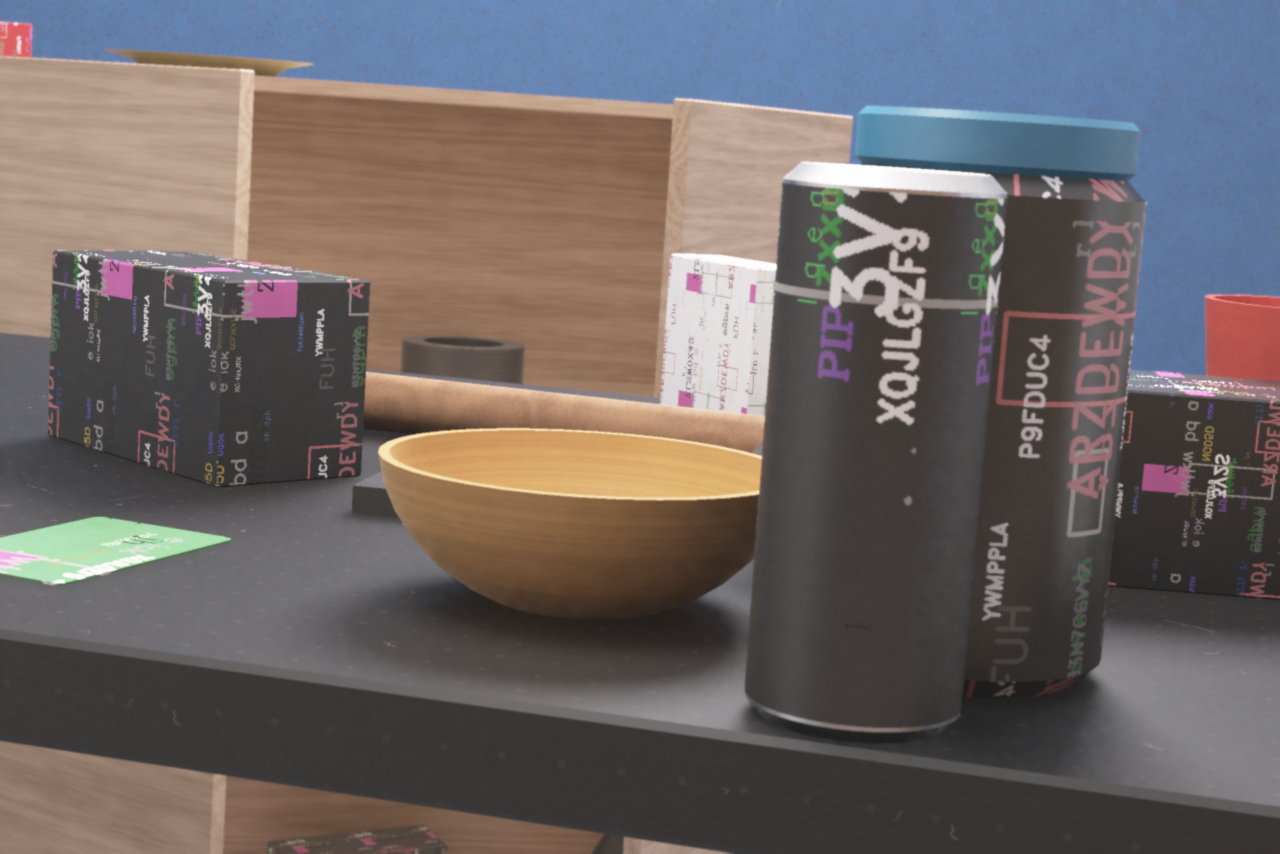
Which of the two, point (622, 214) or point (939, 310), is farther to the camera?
point (622, 214)

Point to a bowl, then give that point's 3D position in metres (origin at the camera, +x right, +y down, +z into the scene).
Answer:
(573, 532), at (-0.018, 0.028, 0.568)

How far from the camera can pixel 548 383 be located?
2.115 m

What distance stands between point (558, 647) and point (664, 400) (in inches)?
17.98

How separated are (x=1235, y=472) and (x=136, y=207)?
3.528ft

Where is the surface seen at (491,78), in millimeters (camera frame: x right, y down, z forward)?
(-244, -572, 3467)

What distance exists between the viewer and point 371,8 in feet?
11.207

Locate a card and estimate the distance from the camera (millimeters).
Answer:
(94, 549), 649 millimeters

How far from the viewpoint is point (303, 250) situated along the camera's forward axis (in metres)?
2.086

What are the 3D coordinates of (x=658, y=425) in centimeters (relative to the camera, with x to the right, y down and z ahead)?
(0.8, -0.1, 87.5)

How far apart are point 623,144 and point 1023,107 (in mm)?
1673

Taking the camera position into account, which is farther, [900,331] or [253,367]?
[253,367]

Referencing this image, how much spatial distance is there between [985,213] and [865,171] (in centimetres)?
3.0

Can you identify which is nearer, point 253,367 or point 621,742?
point 621,742

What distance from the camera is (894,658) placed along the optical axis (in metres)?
0.491

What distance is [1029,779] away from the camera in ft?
1.582

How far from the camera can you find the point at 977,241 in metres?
0.484

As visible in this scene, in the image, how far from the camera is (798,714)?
497 mm

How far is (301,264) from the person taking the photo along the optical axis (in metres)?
2.088
